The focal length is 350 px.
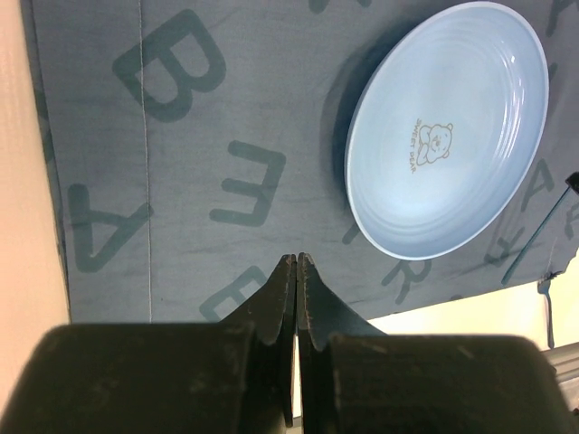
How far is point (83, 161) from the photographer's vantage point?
19.7cm

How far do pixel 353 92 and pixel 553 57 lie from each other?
21.2 cm

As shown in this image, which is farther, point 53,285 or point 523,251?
point 523,251

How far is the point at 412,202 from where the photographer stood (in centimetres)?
31.4

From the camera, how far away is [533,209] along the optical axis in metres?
0.40

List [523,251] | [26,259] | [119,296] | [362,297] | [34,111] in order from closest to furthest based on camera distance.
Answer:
[34,111] → [26,259] → [119,296] → [362,297] → [523,251]

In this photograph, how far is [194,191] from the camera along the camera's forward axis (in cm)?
23.1

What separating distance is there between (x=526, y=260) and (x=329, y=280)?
0.29 meters

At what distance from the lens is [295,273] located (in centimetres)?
12.1

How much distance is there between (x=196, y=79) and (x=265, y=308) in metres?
0.16

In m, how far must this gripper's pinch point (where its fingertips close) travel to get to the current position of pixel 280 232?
0.12

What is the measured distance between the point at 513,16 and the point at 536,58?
4.8 cm

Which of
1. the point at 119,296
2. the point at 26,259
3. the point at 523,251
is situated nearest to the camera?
the point at 26,259

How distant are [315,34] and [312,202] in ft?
0.38

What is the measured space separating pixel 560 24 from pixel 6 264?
0.46 metres

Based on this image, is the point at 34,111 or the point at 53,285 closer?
the point at 34,111

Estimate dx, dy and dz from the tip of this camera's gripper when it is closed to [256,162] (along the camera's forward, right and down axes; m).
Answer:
(0.091, -0.026, -0.057)

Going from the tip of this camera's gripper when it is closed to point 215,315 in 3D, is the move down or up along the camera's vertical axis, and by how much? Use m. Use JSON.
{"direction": "down", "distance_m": 0.057}

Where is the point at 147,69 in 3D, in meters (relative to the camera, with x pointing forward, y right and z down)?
(0.193, -0.080, -0.082)

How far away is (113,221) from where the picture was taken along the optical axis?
0.22m

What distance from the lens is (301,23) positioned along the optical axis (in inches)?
8.48

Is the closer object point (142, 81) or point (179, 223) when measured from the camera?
point (142, 81)

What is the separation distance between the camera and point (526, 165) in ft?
1.05

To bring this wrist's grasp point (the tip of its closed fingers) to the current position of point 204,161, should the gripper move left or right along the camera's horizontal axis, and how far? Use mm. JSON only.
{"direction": "left", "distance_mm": 59}

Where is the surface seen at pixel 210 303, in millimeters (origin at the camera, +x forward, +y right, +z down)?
(270, -64, 66)

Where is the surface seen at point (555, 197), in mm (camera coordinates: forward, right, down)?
(408, 306, -23)

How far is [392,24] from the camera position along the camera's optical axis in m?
0.24
